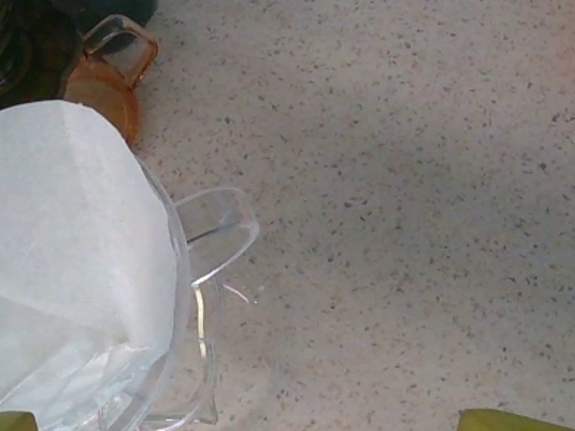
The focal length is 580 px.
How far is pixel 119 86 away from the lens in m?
0.39

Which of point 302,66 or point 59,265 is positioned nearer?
point 59,265

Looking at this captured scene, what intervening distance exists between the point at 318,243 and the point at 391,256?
0.04m

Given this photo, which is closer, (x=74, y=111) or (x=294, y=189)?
(x=74, y=111)

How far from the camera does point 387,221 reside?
1.113ft

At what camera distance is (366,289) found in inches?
12.90

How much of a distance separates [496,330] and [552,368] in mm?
32

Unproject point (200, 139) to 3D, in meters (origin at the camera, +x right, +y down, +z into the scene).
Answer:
(-0.057, -0.050, 0.374)

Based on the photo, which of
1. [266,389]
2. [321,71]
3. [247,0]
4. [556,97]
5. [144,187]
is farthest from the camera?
[247,0]

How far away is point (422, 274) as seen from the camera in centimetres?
32.6

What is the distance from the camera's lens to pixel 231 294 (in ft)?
1.10

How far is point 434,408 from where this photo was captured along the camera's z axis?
0.30m

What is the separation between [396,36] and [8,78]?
237 mm

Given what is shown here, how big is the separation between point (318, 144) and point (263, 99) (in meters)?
0.05

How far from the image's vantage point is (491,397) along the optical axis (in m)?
0.30

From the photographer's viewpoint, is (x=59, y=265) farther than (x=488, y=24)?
No

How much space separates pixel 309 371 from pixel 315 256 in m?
0.07

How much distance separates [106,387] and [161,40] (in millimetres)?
316

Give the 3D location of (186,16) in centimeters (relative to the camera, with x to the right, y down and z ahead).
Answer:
(-7.3, -14.2, 40.8)

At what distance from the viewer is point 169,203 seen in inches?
5.91

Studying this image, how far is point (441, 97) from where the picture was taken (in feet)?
1.18

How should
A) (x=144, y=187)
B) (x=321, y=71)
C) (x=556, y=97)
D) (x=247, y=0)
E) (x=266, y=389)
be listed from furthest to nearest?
(x=247, y=0) > (x=321, y=71) > (x=556, y=97) > (x=266, y=389) > (x=144, y=187)

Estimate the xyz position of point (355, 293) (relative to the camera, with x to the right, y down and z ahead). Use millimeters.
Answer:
(37, 44, 327)
